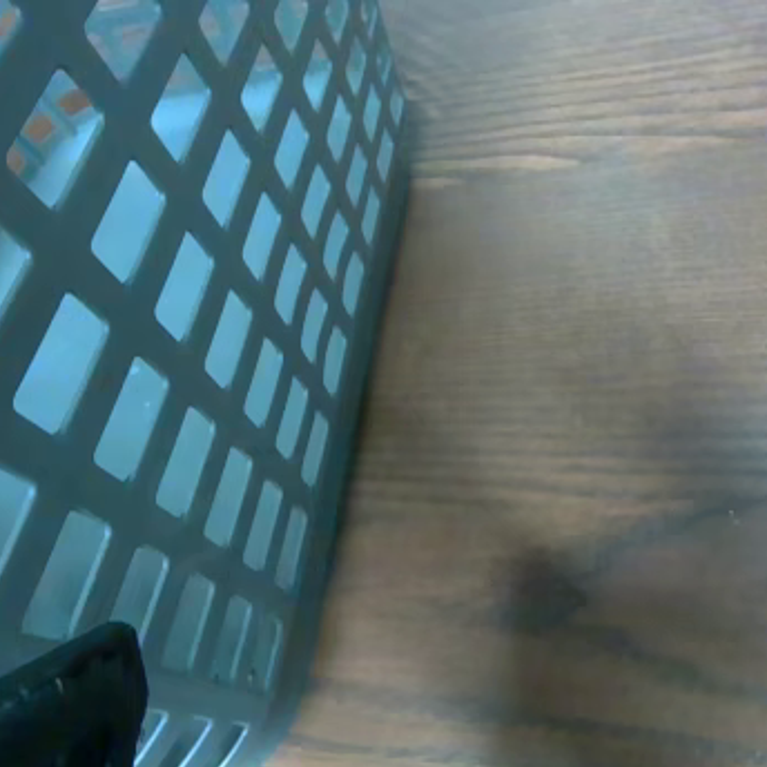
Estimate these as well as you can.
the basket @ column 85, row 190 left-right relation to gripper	Left.
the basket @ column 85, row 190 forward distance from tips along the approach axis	7.0 centimetres.
